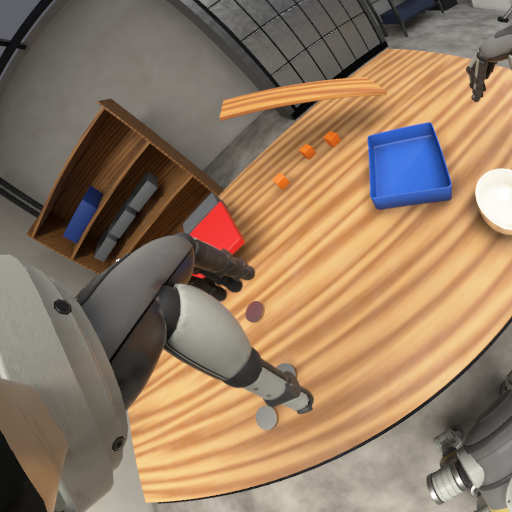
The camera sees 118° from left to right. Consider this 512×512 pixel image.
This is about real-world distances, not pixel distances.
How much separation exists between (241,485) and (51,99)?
3807 millimetres

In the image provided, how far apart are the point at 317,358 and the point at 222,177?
2677mm

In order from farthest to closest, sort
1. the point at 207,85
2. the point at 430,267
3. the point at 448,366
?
the point at 207,85 > the point at 430,267 > the point at 448,366

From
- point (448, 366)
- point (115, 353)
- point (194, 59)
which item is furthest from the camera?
point (194, 59)

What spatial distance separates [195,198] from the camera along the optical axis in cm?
268.4

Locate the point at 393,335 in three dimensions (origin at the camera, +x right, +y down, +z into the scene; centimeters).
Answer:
(23.9, 13.8, 37.2)

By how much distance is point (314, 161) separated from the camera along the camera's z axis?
2.340ft

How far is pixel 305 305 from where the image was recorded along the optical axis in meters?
0.518

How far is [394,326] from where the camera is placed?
37.8cm

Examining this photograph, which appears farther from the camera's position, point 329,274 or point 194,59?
point 194,59

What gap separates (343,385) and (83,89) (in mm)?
3587

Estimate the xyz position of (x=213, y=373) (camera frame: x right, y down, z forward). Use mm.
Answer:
(-15, 42, 81)

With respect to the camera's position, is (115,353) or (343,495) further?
(343,495)

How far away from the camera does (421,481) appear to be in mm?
557

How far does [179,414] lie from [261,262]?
19.74 inches

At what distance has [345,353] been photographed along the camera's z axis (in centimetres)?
41.4

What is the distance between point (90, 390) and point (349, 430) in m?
0.453

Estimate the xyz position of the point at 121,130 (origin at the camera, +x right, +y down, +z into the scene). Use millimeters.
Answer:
(-1288, -1202, 1930)

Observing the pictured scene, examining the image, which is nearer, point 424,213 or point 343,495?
point 424,213

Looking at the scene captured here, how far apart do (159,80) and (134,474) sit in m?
4.186

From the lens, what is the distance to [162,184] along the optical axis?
2.411 meters

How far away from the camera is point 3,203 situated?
6.618 ft

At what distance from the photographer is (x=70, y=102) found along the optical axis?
2043 millimetres
